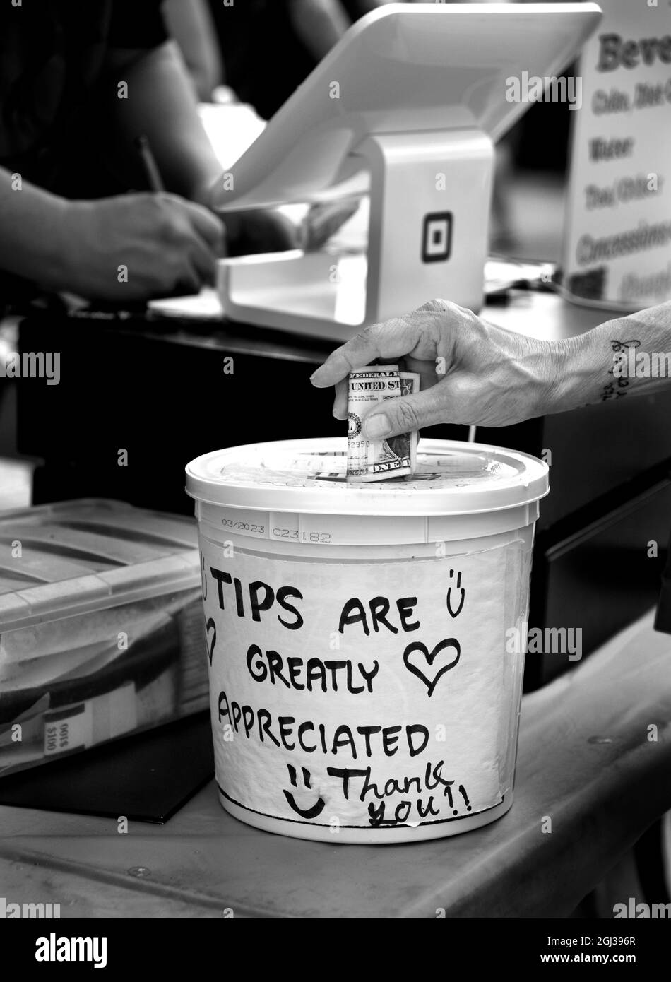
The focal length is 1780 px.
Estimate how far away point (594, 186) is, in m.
1.51
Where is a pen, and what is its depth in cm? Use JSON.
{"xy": [150, 164], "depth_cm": 144.2}
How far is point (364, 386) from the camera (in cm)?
104.4
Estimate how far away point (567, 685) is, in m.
1.24
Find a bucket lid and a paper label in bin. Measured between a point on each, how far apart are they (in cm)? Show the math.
Bucket lid: at (398, 496), depth ≈ 98.9 cm
Paper label in bin: at (362, 687), depth ≈ 100.6 cm
Difference across the image ≈ 10.9 cm
Depth difference = 100.6 − 98.9 = 1.7 cm
Total distance = √(difference across the image² + depth difference²) = √(10.9² + 1.7²) = 11.0 cm
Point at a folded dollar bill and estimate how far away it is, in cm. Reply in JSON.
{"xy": [389, 447], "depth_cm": 105.4}
